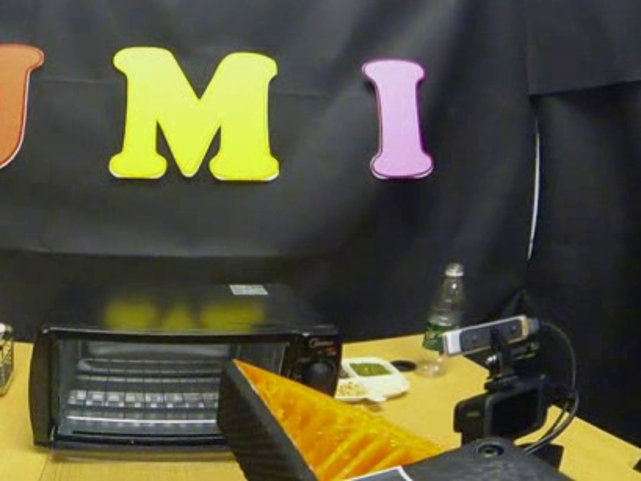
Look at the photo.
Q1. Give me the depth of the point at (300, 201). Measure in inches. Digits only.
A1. 38.2

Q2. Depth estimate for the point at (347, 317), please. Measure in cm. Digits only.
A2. 105.5

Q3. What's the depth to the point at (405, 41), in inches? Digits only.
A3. 41.2

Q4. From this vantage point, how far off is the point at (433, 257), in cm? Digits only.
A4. 112.8

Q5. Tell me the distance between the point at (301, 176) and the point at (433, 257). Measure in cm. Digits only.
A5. 38.7

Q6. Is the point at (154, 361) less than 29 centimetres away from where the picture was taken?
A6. No

